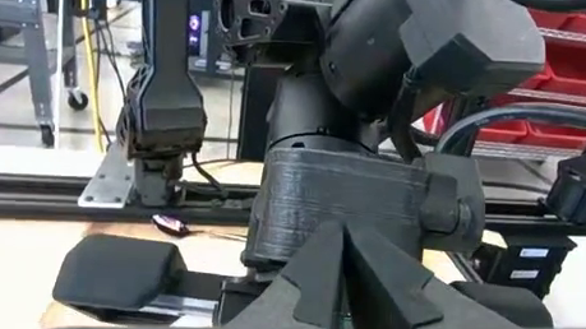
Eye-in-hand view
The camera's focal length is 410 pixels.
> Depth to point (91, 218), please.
47.7 cm
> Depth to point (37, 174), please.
53.1 cm
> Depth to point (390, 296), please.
6.7 cm
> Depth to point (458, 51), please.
13.5 cm
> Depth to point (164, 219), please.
48.9 cm
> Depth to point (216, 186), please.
56.3 cm
